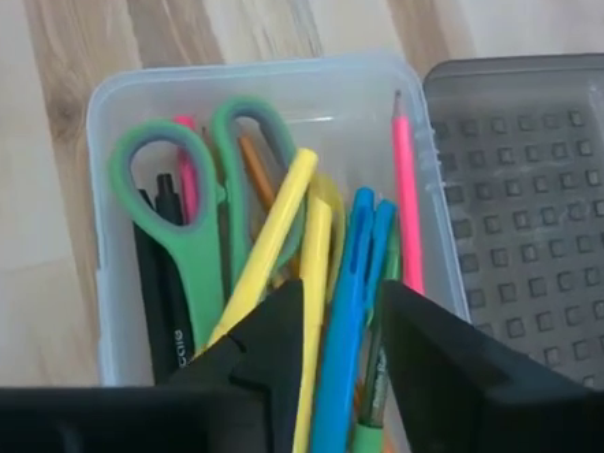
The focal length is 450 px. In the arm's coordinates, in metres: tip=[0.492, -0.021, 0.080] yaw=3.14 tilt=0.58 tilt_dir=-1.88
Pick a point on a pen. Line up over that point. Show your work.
Pen: at (371, 222)
Going straight down, the gripper lands at: (286, 301)
Offset right in the image: about 0.031 m
Offset up in the image: about 0.031 m
Image right, in the arm's axes = (cos(yaw), sin(yaw)) = (cos(3.14), sin(3.14)) = (-1.000, 0.002)
Image up, in the arm's axes = (-sin(yaw), cos(yaw)) = (-0.002, -1.000)
Move = offset right * image right + offset up * image up = 0.031 * (-1.000, 0.002) + 0.031 * (-0.002, -1.000) = (-0.031, -0.031) m
New position = tip + move = (0.492, -0.021) + (-0.031, -0.031) = (0.461, -0.052) m
Distance to move = sqrt((-0.031)^2 + (-0.031)^2) = 0.044 m
Lined up before the move (within 0.02 m)? 0.044 >= 0.02, so no
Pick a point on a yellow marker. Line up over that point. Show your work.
Yellow marker: at (252, 281)
Going straight down, the gripper lands at: (286, 301)
Offset right in the image: about -0.018 m
Offset up in the image: about 0.007 m
Image right, in the arm's axes = (cos(yaw), sin(yaw)) = (cos(3.14), sin(3.14)) = (-1.000, 0.002)
Image up, in the arm's axes = (-sin(yaw), cos(yaw)) = (-0.002, -1.000)
Move = offset right * image right + offset up * image up = -0.018 * (-1.000, 0.002) + 0.007 * (-0.002, -1.000) = (0.018, -0.007) m
New position = tip + move = (0.492, -0.021) + (0.018, -0.007) = (0.510, -0.028) m
Distance to move = sqrt(0.018^2 + (-0.007)^2) = 0.019 m
Lined up before the move (within 0.02 m)? 0.019 < 0.02, so yes
